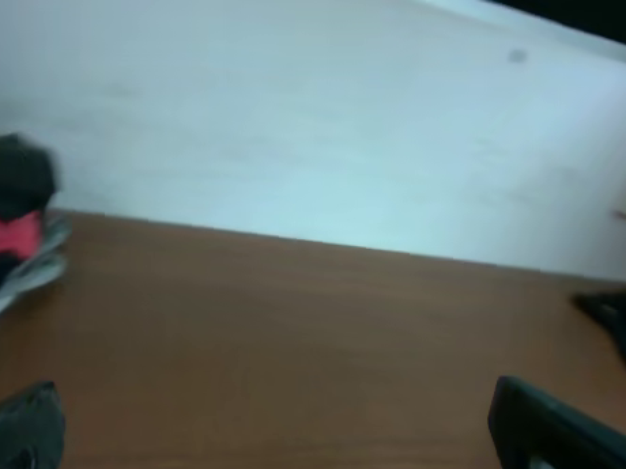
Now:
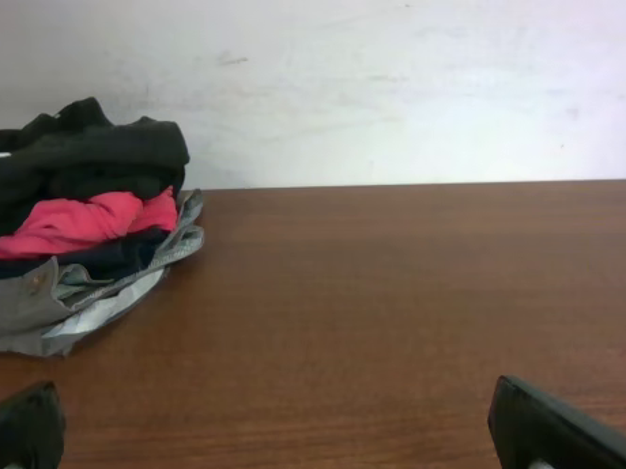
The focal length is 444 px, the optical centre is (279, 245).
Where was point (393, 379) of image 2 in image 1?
[226, 427]
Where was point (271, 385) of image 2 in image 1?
[109, 428]
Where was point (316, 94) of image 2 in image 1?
[201, 140]
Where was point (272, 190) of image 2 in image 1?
[145, 222]
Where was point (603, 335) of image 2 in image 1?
[403, 394]
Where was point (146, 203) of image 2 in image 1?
[6, 225]
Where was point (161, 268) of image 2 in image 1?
[9, 295]
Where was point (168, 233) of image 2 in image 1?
[23, 259]
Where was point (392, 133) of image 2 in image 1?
[266, 189]
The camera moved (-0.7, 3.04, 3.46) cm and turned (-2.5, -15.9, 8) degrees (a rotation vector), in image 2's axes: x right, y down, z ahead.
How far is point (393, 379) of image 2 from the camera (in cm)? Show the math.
In image 1: (226, 427)
Lens distortion: small
Corrected for the turn = (226, 427) rotated by (2.5, 15.9, -8) degrees = (374, 404)
Shift in y = 404 - 379 = 25 px
Pixels from centre = 404 - 245 = 159 px
Depth = (focal length × move down - pixels from centre × move ahead) / shift = (444 × 3.04 - 159 × 3.46) / 25 = (1349.76 - 550.14) / 25 = 799.62 / 25 = 32.0 cm
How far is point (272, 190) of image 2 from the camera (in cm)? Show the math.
In image 1: (145, 222)
Lens distortion: small
Corrected for the turn = (145, 222) rotated by (2.5, 15.9, -8) degrees = (268, 214)
Shift in y = 214 - 190 = 24 px
Pixels from centre = 214 - 245 = -31 px
Depth = (focal length × move down - pixels from centre × move ahead) / shift = (444 × 3.04 - (-31) × 3.46) / 24 = (1349.76 - (-107.26)) / 24 = 1457.02 / 24 = 60.7 cm
